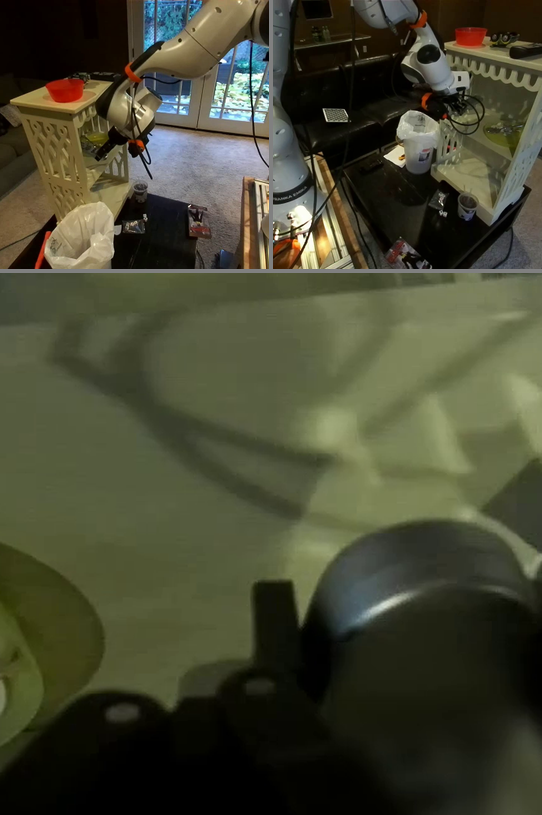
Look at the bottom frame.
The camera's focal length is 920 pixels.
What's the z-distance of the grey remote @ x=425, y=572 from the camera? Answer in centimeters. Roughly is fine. Estimated at 15cm.
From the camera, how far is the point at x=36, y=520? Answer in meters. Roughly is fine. Roughly 0.26m from the viewpoint.
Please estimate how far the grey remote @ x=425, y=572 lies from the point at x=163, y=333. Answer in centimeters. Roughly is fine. Just about 10cm.
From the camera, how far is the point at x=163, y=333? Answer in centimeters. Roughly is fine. Looks like 21cm.
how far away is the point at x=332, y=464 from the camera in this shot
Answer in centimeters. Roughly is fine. The depth is 26cm.
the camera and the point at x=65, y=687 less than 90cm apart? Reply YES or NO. YES
